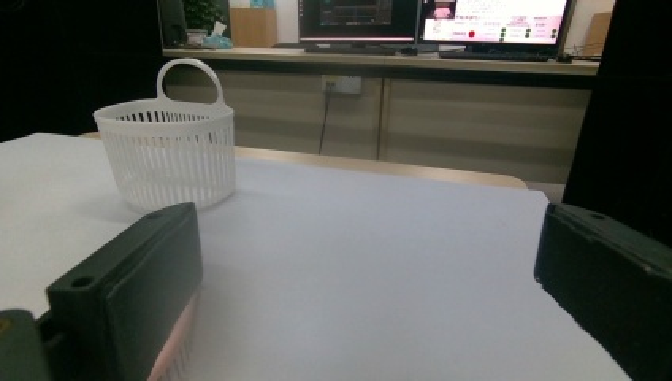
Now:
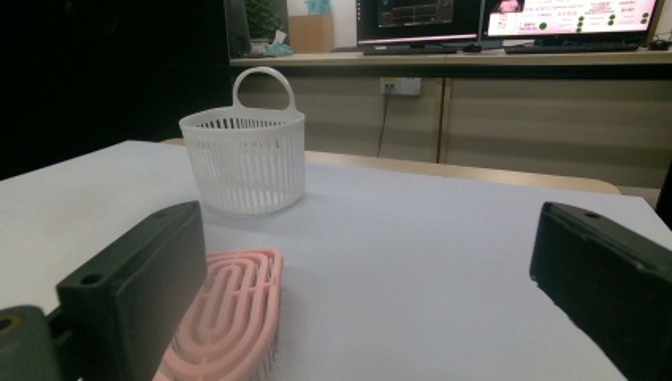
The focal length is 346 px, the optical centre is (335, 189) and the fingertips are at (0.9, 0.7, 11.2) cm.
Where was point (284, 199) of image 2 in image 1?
[212, 196]
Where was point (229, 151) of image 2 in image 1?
[151, 146]
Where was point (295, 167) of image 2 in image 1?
[224, 163]
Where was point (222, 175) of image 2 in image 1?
[144, 171]
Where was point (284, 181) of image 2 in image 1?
[212, 177]
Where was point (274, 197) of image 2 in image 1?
[202, 194]
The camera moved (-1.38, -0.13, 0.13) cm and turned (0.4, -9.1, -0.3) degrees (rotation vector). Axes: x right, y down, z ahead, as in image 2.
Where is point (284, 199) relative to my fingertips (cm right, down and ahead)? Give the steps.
In image 1: (212, 196)
Lens distortion: small
Corrected for the turn = (212, 196) rotated by (-0.4, 9.1, 0.3) degrees = (271, 198)
Disparity in x = 271 - 284 = -13 px
Pixels from centre = 271 - 335 = -64 px
Depth = (focal length * move right - pixels from centre * move ahead) / disparity = (346 * (-1.38) - (-64) * 0.13) / (-13) = (-477.48 - (-8.32)) / (-13) = -469.16 / (-13) = 36.1 cm
Right of the camera = (x - centre x) * depth / focal length = (284 - 335) * 36.1 / 346 = -5.3 cm
Down from the camera = (y - centre y) * depth / focal length = (199 - 189) * 36.1 / 346 = 1.0 cm
Offset = (right, down, depth) - fingertips = (-5.3, 1.0, 36.1) - (0.9, 0.7, 11.2) = (-6.2, 0.3, 24.9) cm
If I closed now, would that point be between the fingertips? no
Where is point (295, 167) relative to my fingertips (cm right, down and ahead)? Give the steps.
In image 1: (224, 163)
Lens distortion: small
Corrected for the turn = (224, 163) rotated by (-0.4, 9.1, 0.3) degrees = (282, 166)
Disparity in x = 282 - 295 = -13 px
Pixels from centre = 282 - 335 = -53 px
Depth = (focal length * move right - pixels from centre * move ahead) / disparity = (346 * (-1.38) - (-53) * 0.13) / (-13) = (-477.48 - (-6.89)) / (-13) = -470.59 / (-13) = 36.2 cm
Right of the camera = (x - centre x) * depth / focal length = (295 - 335) * 36.2 / 346 = -4.2 cm
Down from the camera = (y - centre y) * depth / focal length = (167 - 189) * 36.2 / 346 = -2.3 cm
Offset = (right, down, depth) - fingertips = (-4.2, -2.3, 36.2) - (0.9, 0.7, 11.2) = (-5.1, -3.0, 25.0) cm
If I closed now, would that point be between the fingertips? no
